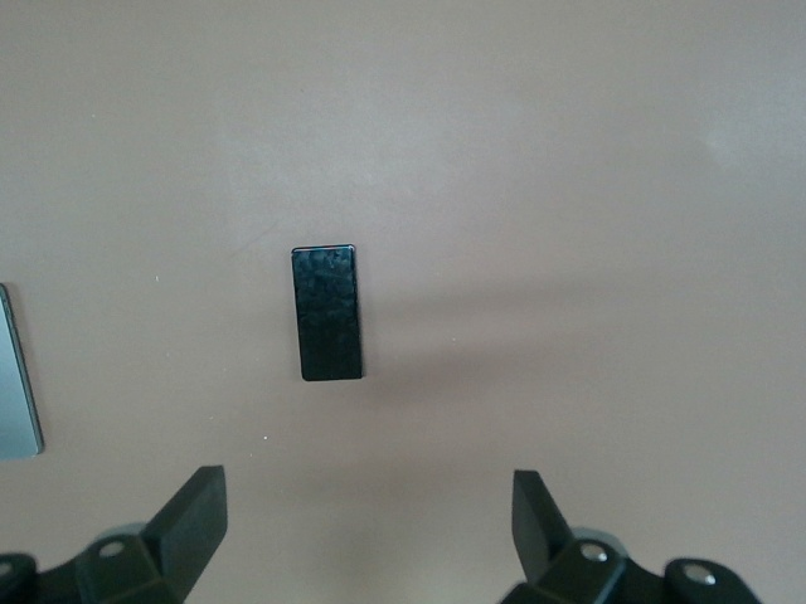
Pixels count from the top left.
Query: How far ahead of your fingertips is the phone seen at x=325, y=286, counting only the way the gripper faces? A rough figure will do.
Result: The phone seen at x=325, y=286 is 0.40 meters ahead.
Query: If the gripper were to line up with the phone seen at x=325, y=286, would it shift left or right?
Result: Left, as far as I can tell.
